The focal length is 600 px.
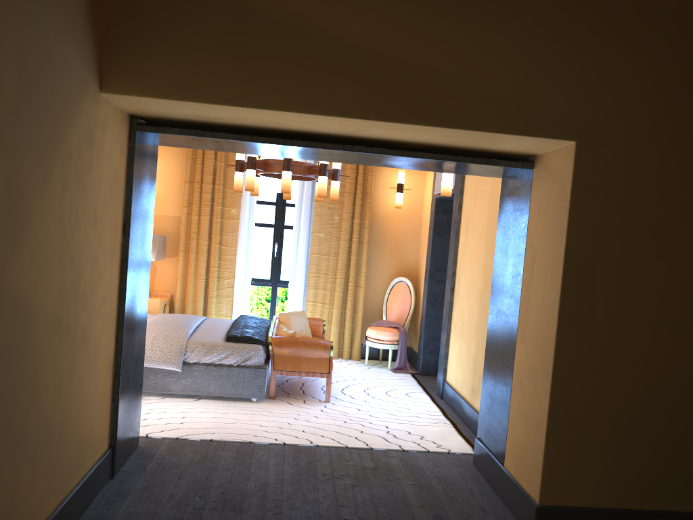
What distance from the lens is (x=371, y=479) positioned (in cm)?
400

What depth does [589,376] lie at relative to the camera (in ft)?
10.9

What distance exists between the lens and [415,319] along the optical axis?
797cm

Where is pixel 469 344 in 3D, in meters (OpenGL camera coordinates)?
(1.14, -0.66, -5.56)

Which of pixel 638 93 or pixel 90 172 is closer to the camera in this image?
pixel 90 172

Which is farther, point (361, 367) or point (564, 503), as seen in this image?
point (361, 367)

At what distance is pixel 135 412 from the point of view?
4063 millimetres

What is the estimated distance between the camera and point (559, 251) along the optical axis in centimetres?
332

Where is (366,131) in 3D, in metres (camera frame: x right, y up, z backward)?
(0.11, 0.81, -3.43)

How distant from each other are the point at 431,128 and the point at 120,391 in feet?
7.87

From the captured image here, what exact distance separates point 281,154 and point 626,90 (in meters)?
2.11

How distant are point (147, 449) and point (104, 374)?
99cm

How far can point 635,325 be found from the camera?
331cm

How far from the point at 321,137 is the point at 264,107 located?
76cm

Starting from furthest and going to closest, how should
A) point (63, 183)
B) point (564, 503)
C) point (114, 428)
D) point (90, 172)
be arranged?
point (114, 428) → point (564, 503) → point (90, 172) → point (63, 183)

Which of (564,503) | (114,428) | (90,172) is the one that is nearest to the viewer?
(90,172)

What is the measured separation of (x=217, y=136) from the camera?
11.8 feet

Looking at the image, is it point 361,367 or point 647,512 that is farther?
point 361,367

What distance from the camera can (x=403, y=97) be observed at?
313cm

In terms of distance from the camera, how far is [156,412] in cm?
499

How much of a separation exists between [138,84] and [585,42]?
2339 millimetres

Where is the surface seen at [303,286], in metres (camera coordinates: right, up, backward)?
(-0.56, -0.17, -7.79)

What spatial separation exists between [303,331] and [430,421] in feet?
6.76
